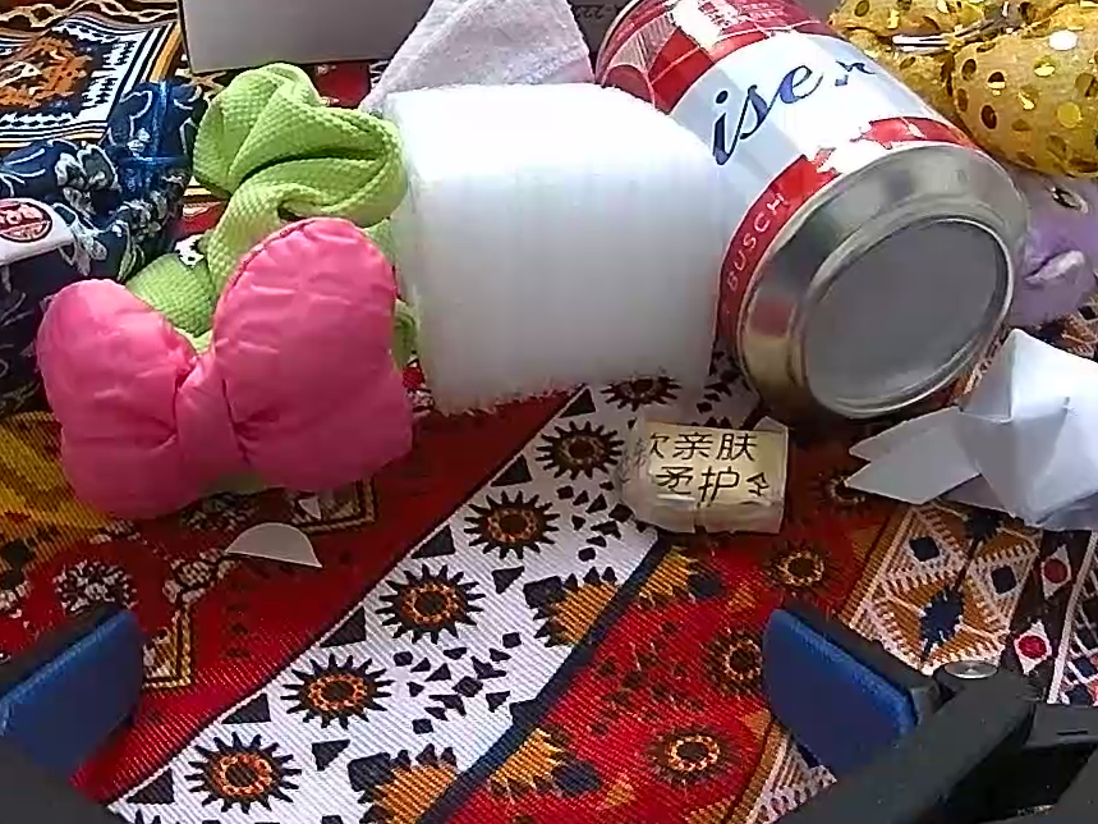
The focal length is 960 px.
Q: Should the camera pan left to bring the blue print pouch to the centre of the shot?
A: Yes.
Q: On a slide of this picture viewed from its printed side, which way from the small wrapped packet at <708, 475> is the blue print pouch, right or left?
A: Left.
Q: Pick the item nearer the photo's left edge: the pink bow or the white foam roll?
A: The pink bow.
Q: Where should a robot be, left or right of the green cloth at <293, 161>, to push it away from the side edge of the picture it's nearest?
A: Left.
